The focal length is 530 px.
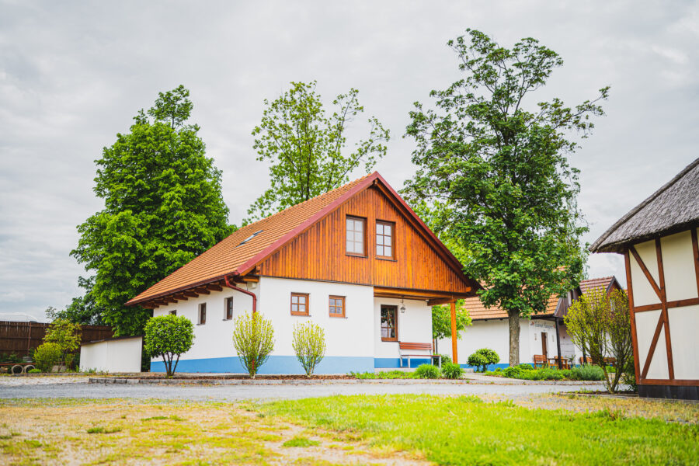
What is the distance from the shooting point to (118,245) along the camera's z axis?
2558cm

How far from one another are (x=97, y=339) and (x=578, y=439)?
2844cm

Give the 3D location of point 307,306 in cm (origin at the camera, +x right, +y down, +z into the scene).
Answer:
(-141, 249, 1811)

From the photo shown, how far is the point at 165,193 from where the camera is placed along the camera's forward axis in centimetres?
2705

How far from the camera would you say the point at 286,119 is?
32.7m

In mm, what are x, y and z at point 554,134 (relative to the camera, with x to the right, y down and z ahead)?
(8255, -3963, 21562)

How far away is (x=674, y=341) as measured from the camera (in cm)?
981

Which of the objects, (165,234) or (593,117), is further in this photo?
(165,234)

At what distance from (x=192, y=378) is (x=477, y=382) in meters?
8.09

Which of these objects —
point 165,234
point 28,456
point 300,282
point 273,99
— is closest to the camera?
point 28,456

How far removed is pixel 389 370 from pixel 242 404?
1272 centimetres

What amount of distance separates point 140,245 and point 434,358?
14830mm

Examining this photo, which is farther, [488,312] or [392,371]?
[488,312]

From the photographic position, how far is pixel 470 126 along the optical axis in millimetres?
22625

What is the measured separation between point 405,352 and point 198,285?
8.49 meters

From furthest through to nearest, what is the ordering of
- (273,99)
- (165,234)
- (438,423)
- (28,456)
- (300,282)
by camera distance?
(273,99), (165,234), (300,282), (438,423), (28,456)

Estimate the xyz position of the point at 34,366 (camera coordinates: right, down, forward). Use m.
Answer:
(-14.42, 6.13, 24.47)

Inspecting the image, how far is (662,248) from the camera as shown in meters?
10.2

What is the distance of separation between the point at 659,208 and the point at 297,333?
34.1 ft

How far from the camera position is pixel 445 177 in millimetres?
22328

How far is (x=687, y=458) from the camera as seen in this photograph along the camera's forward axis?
4645mm

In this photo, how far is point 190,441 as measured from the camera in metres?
5.03

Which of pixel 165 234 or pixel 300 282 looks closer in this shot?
pixel 300 282
